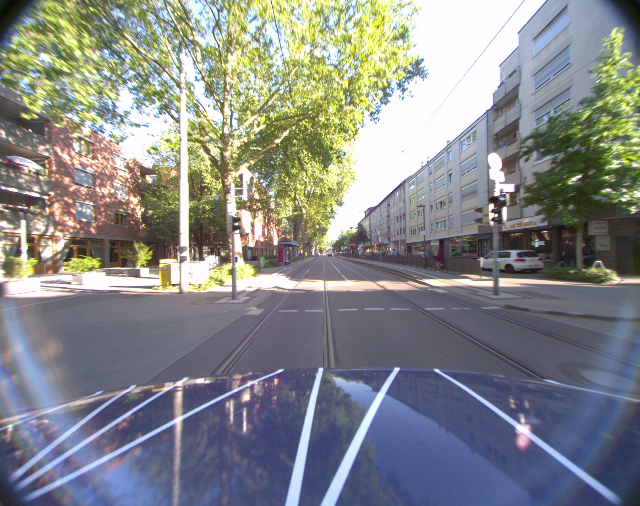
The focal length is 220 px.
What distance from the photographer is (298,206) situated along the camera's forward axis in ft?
130

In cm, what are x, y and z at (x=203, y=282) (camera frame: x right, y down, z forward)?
(-539, 125, 1031)

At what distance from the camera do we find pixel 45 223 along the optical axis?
17.6 meters

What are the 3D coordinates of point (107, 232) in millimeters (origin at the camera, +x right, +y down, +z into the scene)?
(-21602, -2299, 22724)

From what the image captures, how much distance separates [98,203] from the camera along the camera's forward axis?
21842 mm

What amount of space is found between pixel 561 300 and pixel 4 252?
3019 cm

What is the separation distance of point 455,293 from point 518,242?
18.7m

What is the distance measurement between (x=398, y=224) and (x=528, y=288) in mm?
41624

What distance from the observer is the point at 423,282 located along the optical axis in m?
11.1

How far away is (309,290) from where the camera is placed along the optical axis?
33.8ft

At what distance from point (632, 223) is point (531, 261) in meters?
5.01

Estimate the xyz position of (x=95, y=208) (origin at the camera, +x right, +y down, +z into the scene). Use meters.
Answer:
(-21.71, -4.47, 21.64)

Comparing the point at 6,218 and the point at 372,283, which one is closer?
the point at 372,283

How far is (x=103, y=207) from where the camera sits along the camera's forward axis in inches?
882

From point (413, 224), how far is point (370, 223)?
38.8 metres

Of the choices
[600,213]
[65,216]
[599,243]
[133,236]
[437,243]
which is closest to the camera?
[600,213]

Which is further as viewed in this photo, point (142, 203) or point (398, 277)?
point (142, 203)

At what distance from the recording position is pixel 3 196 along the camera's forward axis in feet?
54.9

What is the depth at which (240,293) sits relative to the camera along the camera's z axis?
370 inches

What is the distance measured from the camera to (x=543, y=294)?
25.7 ft

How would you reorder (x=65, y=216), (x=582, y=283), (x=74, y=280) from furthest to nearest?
(x=65, y=216), (x=74, y=280), (x=582, y=283)

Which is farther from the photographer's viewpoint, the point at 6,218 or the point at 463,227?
the point at 463,227

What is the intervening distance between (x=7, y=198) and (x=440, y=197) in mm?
42576
